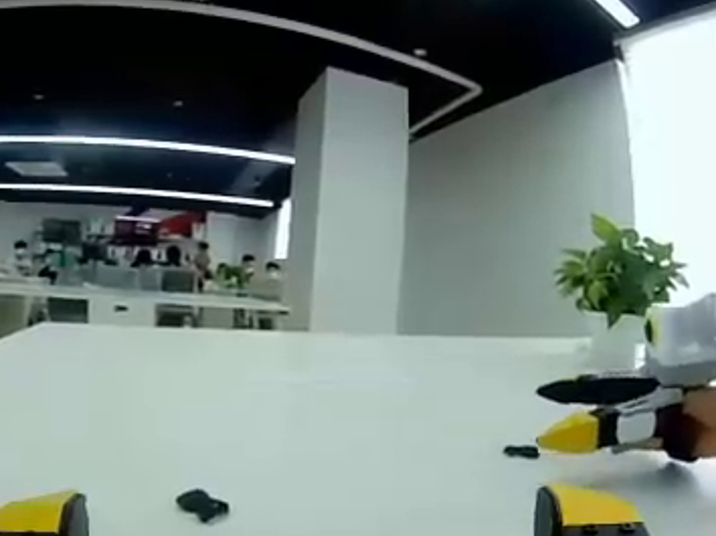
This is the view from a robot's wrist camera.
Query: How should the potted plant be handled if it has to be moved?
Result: Grip it by the pot, keep it upright, and avoid squeezing the leaves.
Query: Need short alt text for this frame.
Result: Gripper's view across a tabletop in an open office
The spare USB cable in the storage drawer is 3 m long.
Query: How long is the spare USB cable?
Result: The spare USB cable is 3 m long.
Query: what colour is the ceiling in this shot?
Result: Black
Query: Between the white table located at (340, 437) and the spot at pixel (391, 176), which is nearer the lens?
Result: The white table located at (340, 437), it seems.
